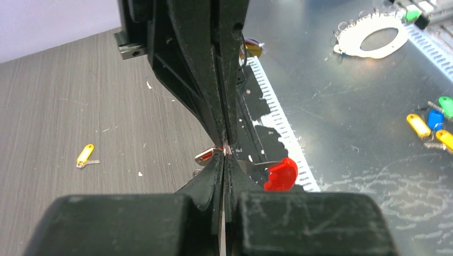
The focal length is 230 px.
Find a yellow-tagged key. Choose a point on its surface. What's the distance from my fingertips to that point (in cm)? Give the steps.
Where the fingertips would meet: at (222, 157), depth ≈ 14.9 cm
Yellow-tagged key: at (414, 119), depth ≈ 42.6 cm
Ahead = object depth - fingertip depth = 42.6 - 14.9 = 27.7 cm
Right of the fingertips ≈ 35.3 cm
Down from the fingertips ≈ -3.6 cm
Distance = √(ahead² + right² + down²) = √(27.7² + 35.3² + (-3.6)²) = 45.0 cm
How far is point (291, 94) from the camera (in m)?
0.501
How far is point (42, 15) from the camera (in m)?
0.667
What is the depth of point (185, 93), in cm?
17.4
